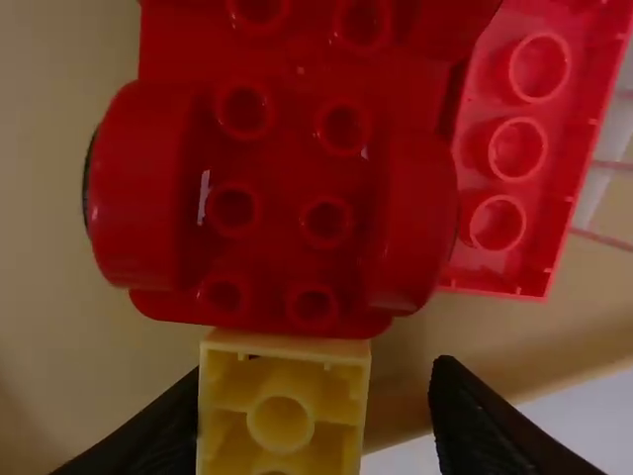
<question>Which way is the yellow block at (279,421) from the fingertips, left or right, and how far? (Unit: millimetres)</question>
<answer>left: 9 mm</answer>
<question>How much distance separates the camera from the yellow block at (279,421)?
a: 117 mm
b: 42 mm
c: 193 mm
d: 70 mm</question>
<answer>d</answer>
